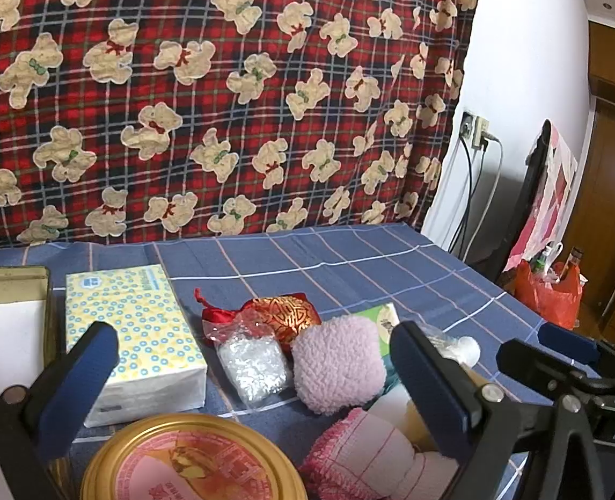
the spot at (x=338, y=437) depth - 18.0 centimeters
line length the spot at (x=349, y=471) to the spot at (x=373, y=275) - 33.6 centimeters
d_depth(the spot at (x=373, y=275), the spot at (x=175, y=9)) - 20.7 centimeters
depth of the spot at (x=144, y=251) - 38.7 centimeters
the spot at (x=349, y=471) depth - 16.5 centimeters
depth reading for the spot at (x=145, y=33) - 27.0 centimeters
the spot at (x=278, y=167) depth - 49.2 centimeters
